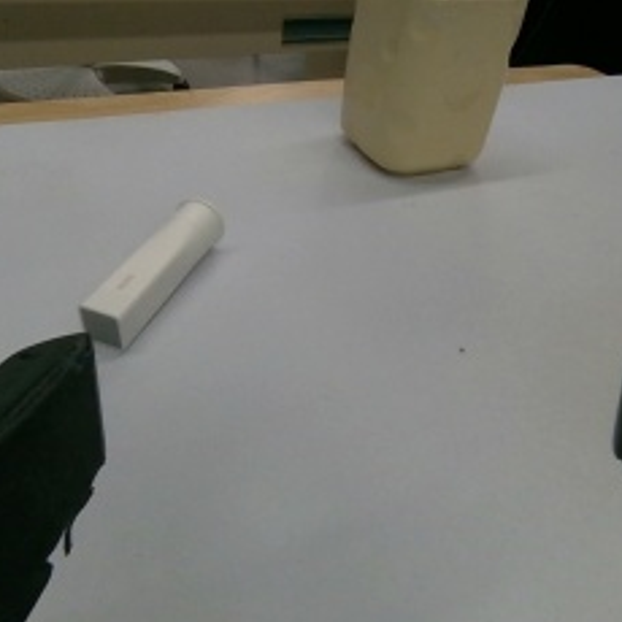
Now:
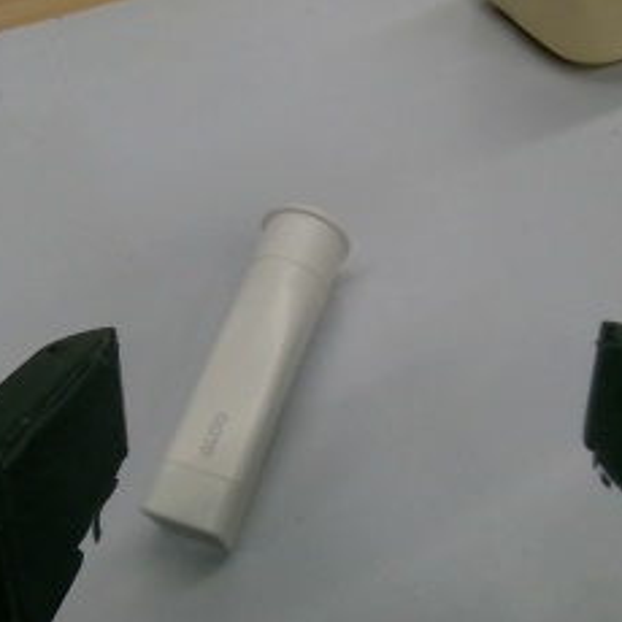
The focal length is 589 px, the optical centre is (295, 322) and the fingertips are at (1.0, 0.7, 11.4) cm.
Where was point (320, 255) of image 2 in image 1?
[206, 225]
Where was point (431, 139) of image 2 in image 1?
[292, 198]
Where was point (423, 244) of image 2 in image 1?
[273, 243]
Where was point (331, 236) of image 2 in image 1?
[214, 218]
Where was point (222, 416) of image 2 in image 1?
[131, 276]
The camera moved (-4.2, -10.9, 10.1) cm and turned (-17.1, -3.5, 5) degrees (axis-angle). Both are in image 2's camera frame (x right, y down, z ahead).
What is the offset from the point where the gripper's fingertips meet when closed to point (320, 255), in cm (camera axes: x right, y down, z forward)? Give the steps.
Match in image 1: (206, 225)
Lens distortion: small
Corrected for the turn = (206, 225) rotated by (17.1, 3.5, -5) degrees = (219, 39)
Shift in y = 39 - 255 = -216 px
Pixels from centre = 39 - 322 = -283 px
Depth = (focal length × move down - pixels from centre × move ahead) / shift = (589 × (-10.9) - (-283) × 10.1) / (-216) = (-6420.1 - (-2858.3)) / (-216) = -3561.8 / (-216) = 16.5 cm
Right of the camera = (x - centre x) × depth / focal length = (320 - 295) × 16.5 / 589 = 0.7 cm
Down from the camera = (y - centre y) × depth / focal length = (255 - 322) × 16.5 / 589 = -1.9 cm
From the fingertips = (right, down, depth) - fingertips = (0.7, -1.9, 16.5) - (1.0, 0.7, 11.4) = (-0.3, -2.6, 5.1) cm
If I closed now, would that point be between the fingertips? no
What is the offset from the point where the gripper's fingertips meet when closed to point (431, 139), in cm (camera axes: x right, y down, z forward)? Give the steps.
Match in image 1: (292, 198)
Lens distortion: small
Corrected for the turn = (292, 198) rotated by (17.1, 3.5, -5) degrees = (310, -5)
Shift in y = -5 - 139 = -144 px
Pixels from centre = -5 - 322 = -327 px
Depth = (focal length × move down - pixels from centre × move ahead) / shift = (589 × (-10.9) - (-327) × 10.1) / (-144) = (-6420.1 - (-3302.7)) / (-144) = -3117.4 / (-144) = 21.6 cm
Right of the camera = (x - centre x) × depth / focal length = (431 - 295) × 21.6 / 589 = 5.0 cm
Down from the camera = (y - centre y) × depth / focal length = (139 - 322) × 21.6 / 589 = -6.7 cm
From the fingertips = (right, down, depth) - fingertips = (5.0, -6.7, 21.6) - (1.0, 0.7, 11.4) = (4.0, -7.4, 10.2) cm
If I closed now, would that point be between the fingertips? no
